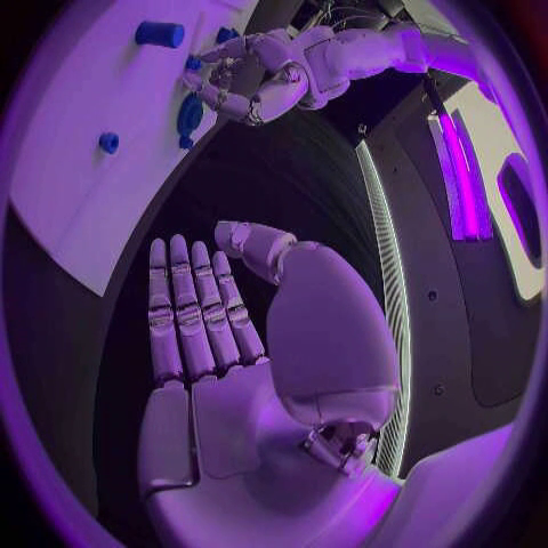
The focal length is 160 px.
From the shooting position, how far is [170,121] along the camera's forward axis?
145 mm

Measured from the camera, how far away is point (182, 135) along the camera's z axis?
0.606 ft

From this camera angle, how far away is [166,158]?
0.183 m

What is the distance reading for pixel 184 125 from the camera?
0.554 ft

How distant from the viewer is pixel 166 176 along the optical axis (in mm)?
210

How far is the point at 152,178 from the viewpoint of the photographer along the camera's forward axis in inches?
6.76

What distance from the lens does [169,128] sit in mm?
152

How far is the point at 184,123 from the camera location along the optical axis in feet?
0.550

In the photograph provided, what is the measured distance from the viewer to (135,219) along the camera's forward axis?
0.168 m
